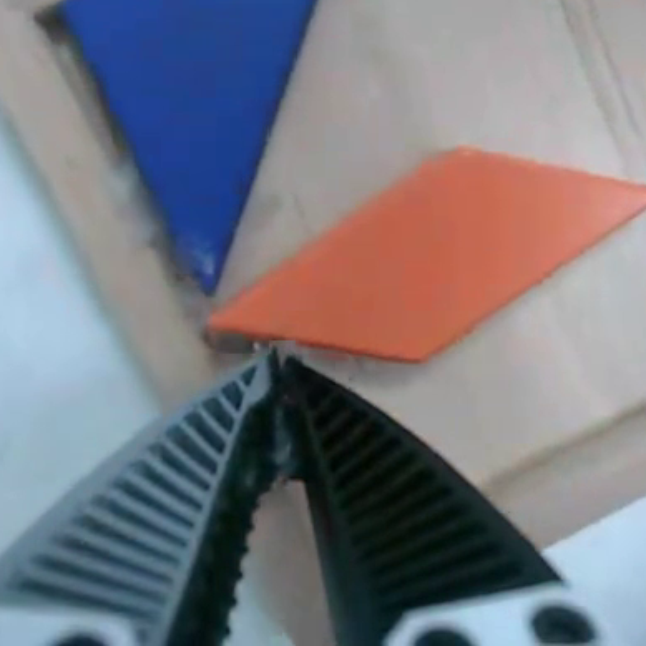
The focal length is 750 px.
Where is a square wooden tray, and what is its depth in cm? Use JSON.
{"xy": [5, 60], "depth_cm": 12.7}
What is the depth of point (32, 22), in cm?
12.7
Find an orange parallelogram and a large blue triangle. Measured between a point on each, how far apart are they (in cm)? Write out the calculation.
Orange parallelogram: at (432, 253), depth ≈ 13.3 cm
Large blue triangle: at (208, 50), depth ≈ 12.7 cm
Offset across the image ≈ 5.2 cm
Depth offset = 13.3 − 12.7 = 0.6 cm
Distance = √(offset across the image² + depth offset²) = √(5.2² + 0.6²) = 5.2 cm
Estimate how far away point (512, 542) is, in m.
0.09
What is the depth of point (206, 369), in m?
0.14
